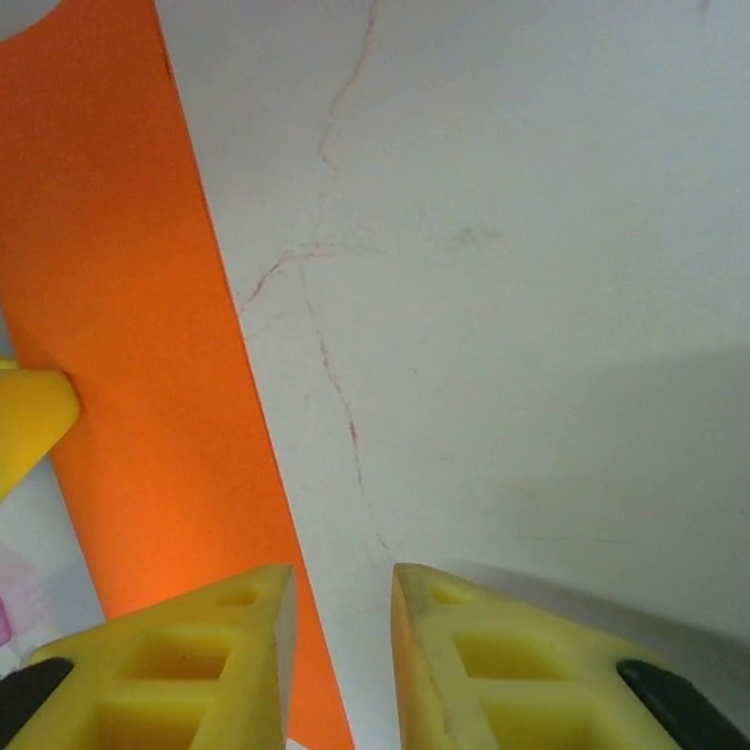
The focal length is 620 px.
Report the horizontal and vertical correction that brings the gripper in line with the orange sheet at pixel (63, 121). Answer in metres. Number only. Use signs: + is right and down.
-0.069, -0.061

how far forward along the approach axis is the orange sheet relative to the finger tips
Answer in metres. Number only.
0.092

